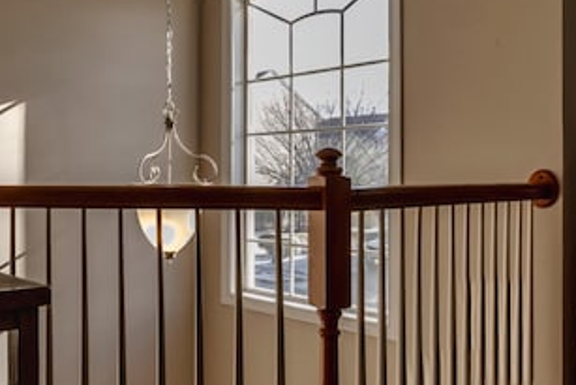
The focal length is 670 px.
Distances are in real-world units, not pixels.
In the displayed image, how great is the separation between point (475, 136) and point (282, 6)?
152 cm

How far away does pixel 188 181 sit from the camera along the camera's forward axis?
4116 mm

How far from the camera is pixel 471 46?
2909 millimetres

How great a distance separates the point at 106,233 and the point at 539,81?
229cm

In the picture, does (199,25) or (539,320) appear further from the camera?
(199,25)

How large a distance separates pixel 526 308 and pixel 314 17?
75.2 inches

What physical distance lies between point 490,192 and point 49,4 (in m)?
2.42

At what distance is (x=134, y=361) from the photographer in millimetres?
3662

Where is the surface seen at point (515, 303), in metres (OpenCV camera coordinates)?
(0.87, 0.43, 2.69)

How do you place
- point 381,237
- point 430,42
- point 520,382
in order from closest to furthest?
point 381,237 → point 520,382 → point 430,42

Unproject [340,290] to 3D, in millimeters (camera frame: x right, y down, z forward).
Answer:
(129, 247, 1708)

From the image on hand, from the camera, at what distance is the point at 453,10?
9.76 feet

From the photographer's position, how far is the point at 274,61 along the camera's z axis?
12.8 feet

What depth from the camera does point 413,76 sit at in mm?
3127

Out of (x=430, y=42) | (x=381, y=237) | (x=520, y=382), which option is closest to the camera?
(x=381, y=237)

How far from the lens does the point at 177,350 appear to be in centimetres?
399

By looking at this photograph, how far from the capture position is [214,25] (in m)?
4.07

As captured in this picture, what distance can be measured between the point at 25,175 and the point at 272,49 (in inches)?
62.1

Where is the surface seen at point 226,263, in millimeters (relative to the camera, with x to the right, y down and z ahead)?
(-388, 439, 4094)

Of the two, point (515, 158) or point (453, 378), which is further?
point (515, 158)

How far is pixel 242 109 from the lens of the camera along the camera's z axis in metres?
4.05

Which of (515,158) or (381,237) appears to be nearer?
(381,237)

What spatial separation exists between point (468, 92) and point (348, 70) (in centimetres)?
80
